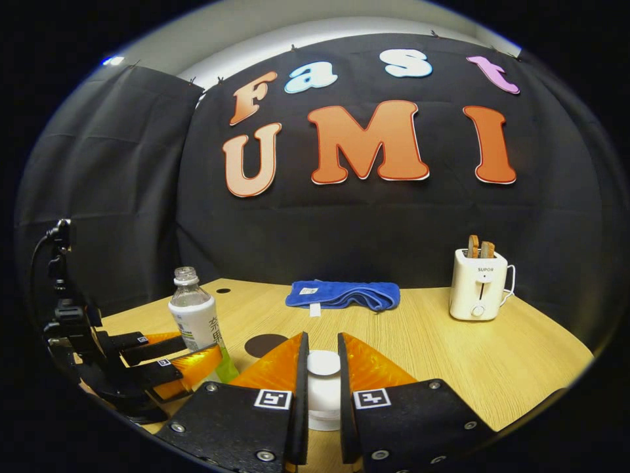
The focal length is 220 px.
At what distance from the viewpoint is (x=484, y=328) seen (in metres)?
0.29

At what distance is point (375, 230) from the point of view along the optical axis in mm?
607

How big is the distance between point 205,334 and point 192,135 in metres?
1.24

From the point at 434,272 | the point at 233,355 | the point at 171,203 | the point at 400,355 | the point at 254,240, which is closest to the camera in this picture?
the point at 400,355

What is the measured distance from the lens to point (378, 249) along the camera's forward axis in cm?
61.6

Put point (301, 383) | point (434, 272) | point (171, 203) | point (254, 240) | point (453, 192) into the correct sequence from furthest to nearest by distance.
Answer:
point (171, 203)
point (254, 240)
point (434, 272)
point (453, 192)
point (301, 383)

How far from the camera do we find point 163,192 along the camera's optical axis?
32.89 inches

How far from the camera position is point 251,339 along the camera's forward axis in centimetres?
39.2

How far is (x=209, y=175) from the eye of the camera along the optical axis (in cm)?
85.3

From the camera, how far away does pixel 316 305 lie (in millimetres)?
561

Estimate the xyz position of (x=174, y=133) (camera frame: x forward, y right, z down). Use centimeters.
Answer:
(85.6, -81.3, -68.0)

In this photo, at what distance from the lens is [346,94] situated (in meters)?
0.57

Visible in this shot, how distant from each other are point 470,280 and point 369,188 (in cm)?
40.1

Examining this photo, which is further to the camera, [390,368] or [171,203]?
[171,203]

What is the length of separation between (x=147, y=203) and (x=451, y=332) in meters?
1.23

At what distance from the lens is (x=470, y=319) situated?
0.34m

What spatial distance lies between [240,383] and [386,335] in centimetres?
38.5

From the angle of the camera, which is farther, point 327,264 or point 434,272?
point 327,264

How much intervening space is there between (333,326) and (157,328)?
54.6 cm

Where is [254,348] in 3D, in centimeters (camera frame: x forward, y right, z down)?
(35.7, -12.4, 25.7)

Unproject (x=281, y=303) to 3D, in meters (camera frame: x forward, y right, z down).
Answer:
(0.595, -0.101, 0.229)

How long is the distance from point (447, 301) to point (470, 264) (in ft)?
0.65

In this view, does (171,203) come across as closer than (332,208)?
No
